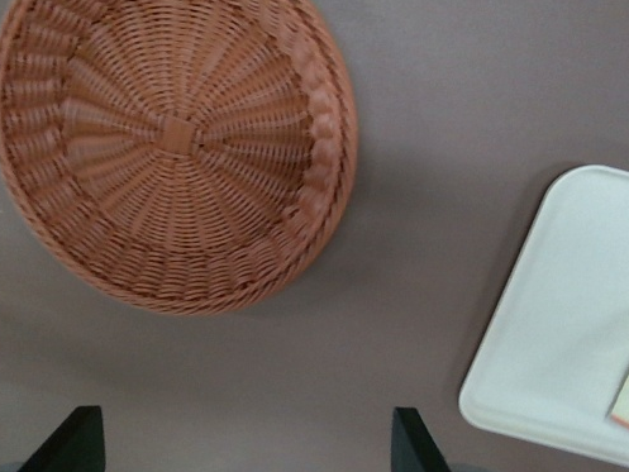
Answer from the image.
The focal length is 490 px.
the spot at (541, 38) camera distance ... 0.38 metres
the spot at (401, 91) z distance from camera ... 0.40 metres
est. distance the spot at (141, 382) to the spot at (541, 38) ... 0.49 metres
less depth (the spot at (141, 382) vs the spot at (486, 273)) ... the spot at (486, 273)
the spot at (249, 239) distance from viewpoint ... 0.44 metres
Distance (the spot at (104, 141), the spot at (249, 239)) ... 0.15 metres
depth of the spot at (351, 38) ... 0.39 metres
